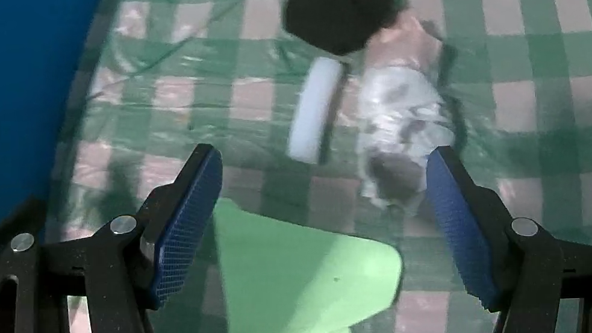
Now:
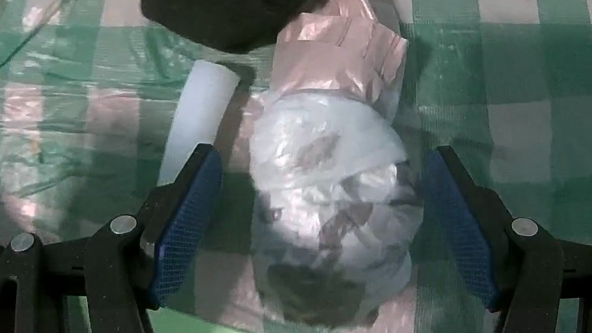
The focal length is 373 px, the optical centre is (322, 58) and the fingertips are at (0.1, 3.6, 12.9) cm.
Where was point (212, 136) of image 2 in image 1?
[326, 106]
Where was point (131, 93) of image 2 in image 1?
[267, 80]
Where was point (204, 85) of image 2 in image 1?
[323, 72]
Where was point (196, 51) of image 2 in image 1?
[313, 53]
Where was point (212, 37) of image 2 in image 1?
[333, 44]
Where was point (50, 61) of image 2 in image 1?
[199, 61]
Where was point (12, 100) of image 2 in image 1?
[164, 88]
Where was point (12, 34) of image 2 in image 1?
[164, 43]
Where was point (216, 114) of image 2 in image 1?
[330, 91]
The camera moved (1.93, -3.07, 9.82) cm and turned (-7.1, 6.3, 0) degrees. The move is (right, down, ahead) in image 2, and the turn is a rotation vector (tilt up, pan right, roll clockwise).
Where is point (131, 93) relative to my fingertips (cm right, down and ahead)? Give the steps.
In image 1: (267, 80)
Lens distortion: too large to triangulate
Depth by eye ≈ 14.9 cm
Right of the camera ≈ -8.5 cm
Down from the camera ≈ 1.6 cm
Offset = (right, down, depth) - fingertips = (-8.5, 1.6, 14.9) - (0.1, 3.6, 12.9) = (-8.6, -2.0, 2.0) cm
Would closing now pinch that exact spot? no
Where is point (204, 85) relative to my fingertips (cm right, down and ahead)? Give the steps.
In image 1: (323, 72)
Lens distortion: small
Without the rotation = (323, 72) rotated by (7.1, -6.3, 0) degrees = (282, 26)
Parallax in x = 282 - 204 = 78 px
Pixels from centre = 282 - 322 = -40 px
Depth = (focal length * move right - pixels from centre * move ahead) / parallax = (373 * 1.93 - (-40) * 9.82) / 78 = (719.89 - (-392.8)) / 78 = 1112.69 / 78 = 14.3 cm
Right of the camera ≈ -4.7 cm
Down from the camera ≈ 1.1 cm
Offset = (right, down, depth) - fingertips = (-4.7, 1.1, 14.3) - (0.1, 3.6, 12.9) = (-4.8, -2.5, 1.4) cm
Would closing now pinch that exact spot? no
